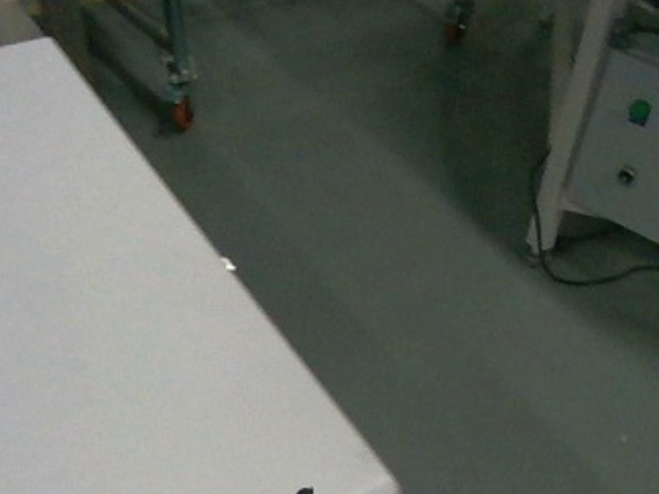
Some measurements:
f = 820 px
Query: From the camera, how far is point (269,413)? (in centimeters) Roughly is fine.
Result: The depth is 39 cm.
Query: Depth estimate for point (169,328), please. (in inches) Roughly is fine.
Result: Looks like 17 in.
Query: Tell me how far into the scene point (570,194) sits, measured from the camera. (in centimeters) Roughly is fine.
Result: I'd say 156 cm.
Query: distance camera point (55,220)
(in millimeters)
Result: Maybe 500 mm.
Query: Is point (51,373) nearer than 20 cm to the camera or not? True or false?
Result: False.
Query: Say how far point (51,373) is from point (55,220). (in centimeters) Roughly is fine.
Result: They're about 13 cm apart.
